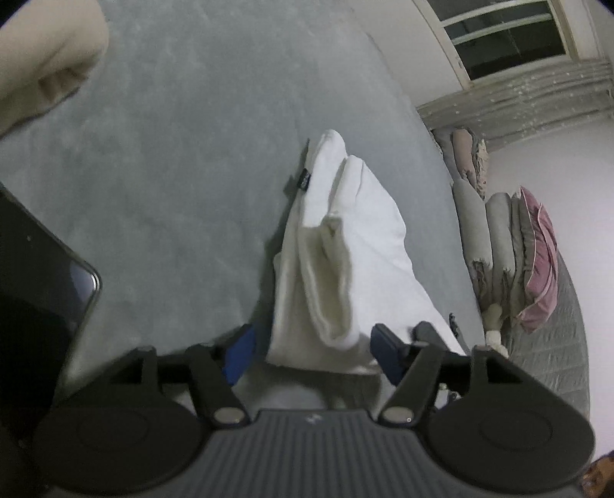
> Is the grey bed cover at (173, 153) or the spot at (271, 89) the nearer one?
grey bed cover at (173, 153)
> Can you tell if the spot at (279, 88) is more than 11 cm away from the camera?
Yes.
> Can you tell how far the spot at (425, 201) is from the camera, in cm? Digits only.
67.5
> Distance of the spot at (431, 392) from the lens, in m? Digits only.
0.069
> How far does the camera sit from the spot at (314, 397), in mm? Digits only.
190
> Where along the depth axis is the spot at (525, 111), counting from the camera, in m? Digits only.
1.888
